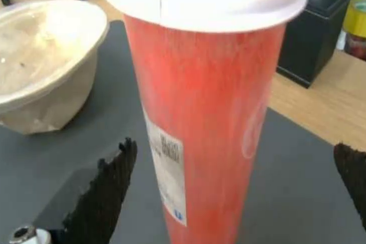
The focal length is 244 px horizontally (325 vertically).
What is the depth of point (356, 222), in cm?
25.0
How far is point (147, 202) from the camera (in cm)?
25.0
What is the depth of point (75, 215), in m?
0.077
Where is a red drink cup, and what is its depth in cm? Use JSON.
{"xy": [207, 145], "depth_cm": 11.4}
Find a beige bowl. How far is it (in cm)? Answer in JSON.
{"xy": [27, 64], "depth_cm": 32.0}
